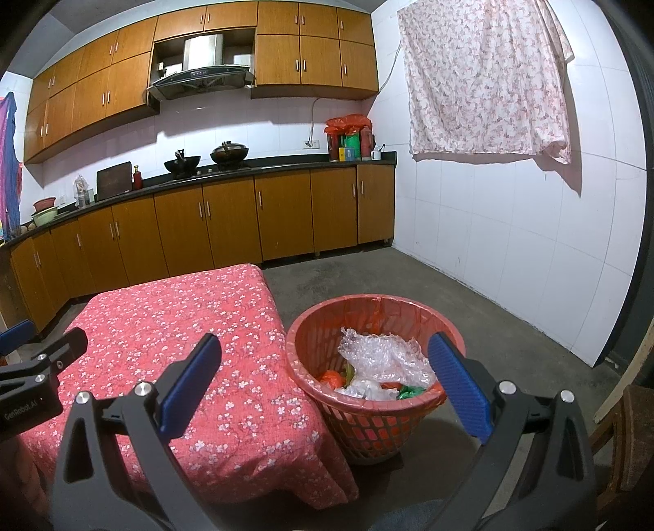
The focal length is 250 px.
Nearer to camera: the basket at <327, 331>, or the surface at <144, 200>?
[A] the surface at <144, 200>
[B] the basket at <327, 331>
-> B
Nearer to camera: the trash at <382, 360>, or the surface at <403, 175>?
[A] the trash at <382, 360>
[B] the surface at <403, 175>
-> A
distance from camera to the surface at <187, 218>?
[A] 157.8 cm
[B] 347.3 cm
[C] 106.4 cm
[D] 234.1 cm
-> A
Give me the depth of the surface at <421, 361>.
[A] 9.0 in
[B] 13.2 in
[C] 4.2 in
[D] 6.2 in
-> B
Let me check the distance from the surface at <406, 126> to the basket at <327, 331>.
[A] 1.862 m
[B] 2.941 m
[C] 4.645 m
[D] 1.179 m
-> A
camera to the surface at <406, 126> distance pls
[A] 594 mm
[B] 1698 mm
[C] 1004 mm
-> B
